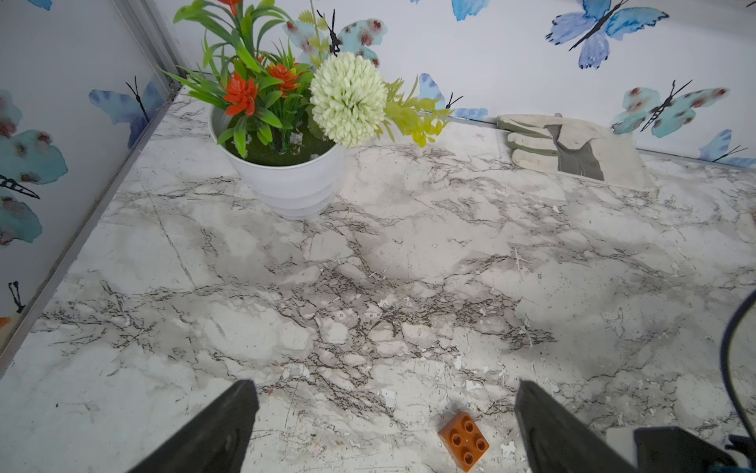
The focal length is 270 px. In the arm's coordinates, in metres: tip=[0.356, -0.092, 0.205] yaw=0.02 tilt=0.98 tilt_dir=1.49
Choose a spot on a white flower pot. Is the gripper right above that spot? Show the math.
White flower pot: at (297, 189)
Where the gripper would land: (353, 395)
Gap right in the image ≈ -0.066 m
Gap up in the image ≈ 0.165 m
Image right, in the arm's axes = (cos(yaw), sin(yaw)) = (cos(0.02), sin(0.02)) = (1.000, 0.020)
Image up, in the arm's axes = (-sin(yaw), cos(yaw)) = (-0.020, 1.000)
Move = gap right × image right + gap up × image up = -0.066 × (1.000, 0.020) + 0.165 × (-0.020, 1.000) = (-0.069, 0.164) m
Target = tip + move = (0.356, -0.092) + (-0.069, 0.164) = (0.287, 0.072) m
Length of the move = √((-0.069)² + 0.164²) = 0.178 m
Lined up (within 0.02 m)? 0.178 ≥ 0.02, so no
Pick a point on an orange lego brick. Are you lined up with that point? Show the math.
Orange lego brick: at (466, 442)
Where the gripper would land: (353, 395)
Gap right in the image ≈ 0.102 m
Gap up in the image ≈ -0.036 m
Image right, in the arm's axes = (cos(yaw), sin(yaw)) = (cos(0.02), sin(0.02)) = (1.000, 0.020)
Image up, in the arm's axes = (-sin(yaw), cos(yaw)) = (-0.020, 1.000)
Move = gap right × image right + gap up × image up = 0.102 × (1.000, 0.020) + (-0.036) × (-0.020, 1.000) = (0.103, -0.034) m
Target = tip + move = (0.356, -0.092) + (0.103, -0.034) = (0.459, -0.126) m
Length of the move = √(0.103² + (-0.034)²) = 0.108 m
Lined up (within 0.02 m)? 0.108 ≥ 0.02, so no
